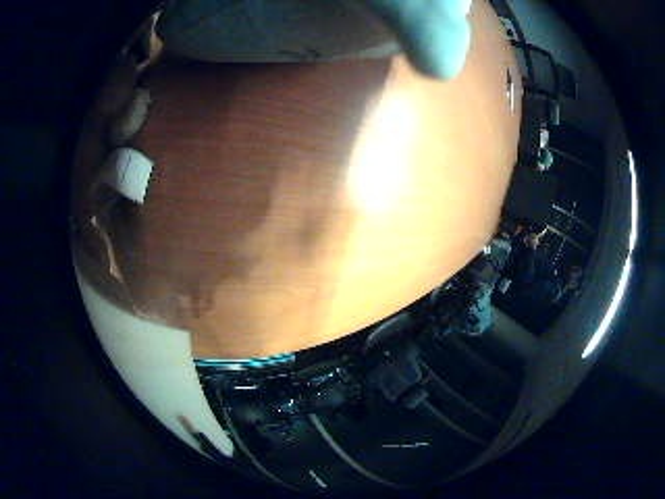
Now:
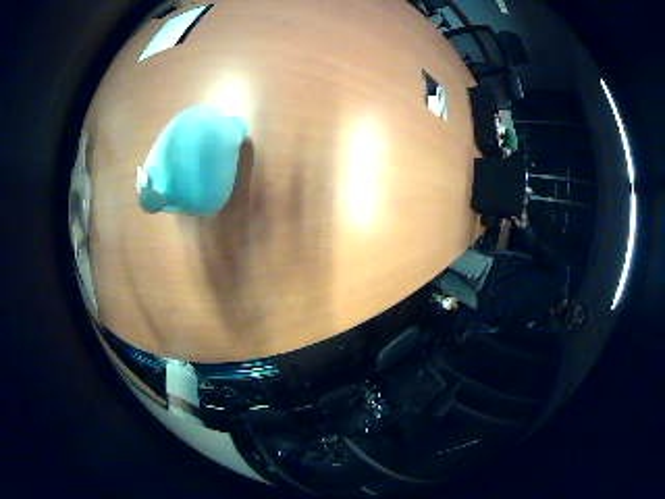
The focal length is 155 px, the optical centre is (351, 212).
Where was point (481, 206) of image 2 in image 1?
[510, 209]
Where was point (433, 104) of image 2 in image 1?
[508, 96]
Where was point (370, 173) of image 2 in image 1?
[483, 129]
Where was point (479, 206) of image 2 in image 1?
[508, 208]
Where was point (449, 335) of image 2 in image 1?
[433, 328]
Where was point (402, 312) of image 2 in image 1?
hidden
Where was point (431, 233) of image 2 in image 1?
[483, 218]
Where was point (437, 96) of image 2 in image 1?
[510, 91]
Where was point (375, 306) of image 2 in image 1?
[429, 284]
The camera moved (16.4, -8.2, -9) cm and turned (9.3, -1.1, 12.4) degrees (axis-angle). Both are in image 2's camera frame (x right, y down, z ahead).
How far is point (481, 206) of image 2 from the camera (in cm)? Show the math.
In image 1: (510, 209)
Lens distortion: too large to triangulate
Depth by eye: about 64.3 cm
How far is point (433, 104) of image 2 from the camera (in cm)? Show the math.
In image 1: (508, 96)
Lens distortion: too large to triangulate
Depth by eye: about 41.1 cm
